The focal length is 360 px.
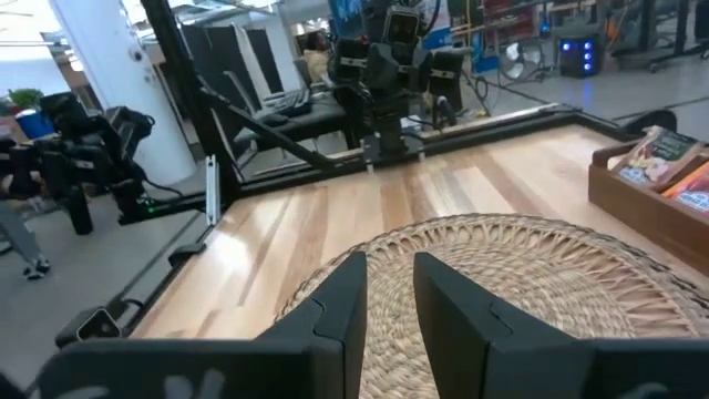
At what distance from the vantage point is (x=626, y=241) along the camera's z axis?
1.202 feet

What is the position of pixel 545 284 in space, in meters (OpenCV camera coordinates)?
(0.177, 0.077, 0.333)

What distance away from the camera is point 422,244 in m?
0.447

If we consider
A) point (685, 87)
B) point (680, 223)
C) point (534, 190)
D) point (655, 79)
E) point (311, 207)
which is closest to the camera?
point (680, 223)

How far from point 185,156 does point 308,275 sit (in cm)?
389.4

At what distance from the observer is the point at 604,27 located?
399.4 centimetres

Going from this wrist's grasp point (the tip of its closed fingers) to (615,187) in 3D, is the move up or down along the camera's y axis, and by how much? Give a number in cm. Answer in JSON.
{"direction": "up", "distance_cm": 3.3}

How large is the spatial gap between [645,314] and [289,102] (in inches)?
46.52

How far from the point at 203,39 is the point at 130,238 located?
6.455 feet

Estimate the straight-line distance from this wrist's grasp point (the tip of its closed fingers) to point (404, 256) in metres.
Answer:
0.330

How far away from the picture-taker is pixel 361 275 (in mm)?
89

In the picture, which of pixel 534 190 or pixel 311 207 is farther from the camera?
pixel 311 207

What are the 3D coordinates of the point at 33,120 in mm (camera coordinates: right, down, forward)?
(-2645, -664, 2925)

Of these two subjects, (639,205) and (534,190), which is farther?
(534,190)

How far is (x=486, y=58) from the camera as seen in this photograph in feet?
15.449

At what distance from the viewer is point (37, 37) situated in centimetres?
350.7

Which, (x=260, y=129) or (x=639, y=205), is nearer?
(x=639, y=205)

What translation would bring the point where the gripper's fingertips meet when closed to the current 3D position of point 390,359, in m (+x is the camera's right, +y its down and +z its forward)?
(0.018, 0.113, 0.188)

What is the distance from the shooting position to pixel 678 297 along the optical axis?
0.284 meters

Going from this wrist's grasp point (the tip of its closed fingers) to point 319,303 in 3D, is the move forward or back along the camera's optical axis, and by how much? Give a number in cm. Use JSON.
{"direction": "back", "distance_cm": 3.7}

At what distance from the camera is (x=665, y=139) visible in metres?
0.380

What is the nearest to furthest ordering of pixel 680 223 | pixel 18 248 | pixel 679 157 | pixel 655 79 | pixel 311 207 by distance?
pixel 680 223, pixel 679 157, pixel 311 207, pixel 18 248, pixel 655 79

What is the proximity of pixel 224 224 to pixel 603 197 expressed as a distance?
598mm

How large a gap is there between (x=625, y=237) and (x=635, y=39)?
4823mm

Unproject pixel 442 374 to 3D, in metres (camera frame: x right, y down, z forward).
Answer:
(0.020, 0.040, 0.082)

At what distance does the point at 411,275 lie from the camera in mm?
395

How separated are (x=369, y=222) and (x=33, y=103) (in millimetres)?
4106
